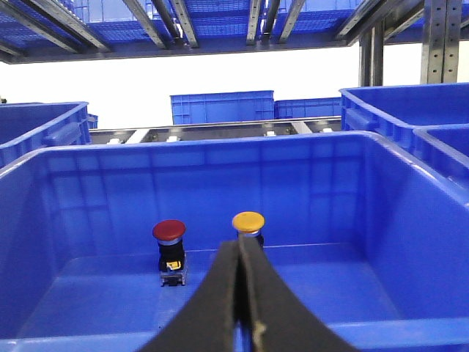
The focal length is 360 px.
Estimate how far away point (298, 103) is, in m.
1.873
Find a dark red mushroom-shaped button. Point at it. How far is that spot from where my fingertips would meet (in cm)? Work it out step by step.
Where the fingertips would meet: pixel (241, 266), depth ≈ 11.7 cm
Dark red mushroom-shaped button: pixel (168, 230), depth ≈ 42.3 cm
Ahead = object depth − fingertip depth = 42.3 − 11.7 = 30.6 cm
Right of the fingertips ≈ -7.7 cm
Down from the fingertips ≈ 4.2 cm
Straight-line distance = √(ahead² + right² + down²) = √(30.6² + (-7.7)² + 4.2²) = 31.8 cm
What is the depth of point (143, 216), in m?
0.485
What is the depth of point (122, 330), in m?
0.382
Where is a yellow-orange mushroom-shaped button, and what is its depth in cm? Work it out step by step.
Location: (248, 221)
Edge pixels: (232, 222), (264, 222)
Span in the image = 264 − 232 = 32 px
Real span ≈ 3.8 cm
Distance from the camera = focal length × real span / span in the image = 360 × 3.8 / 32 = 42.8 cm
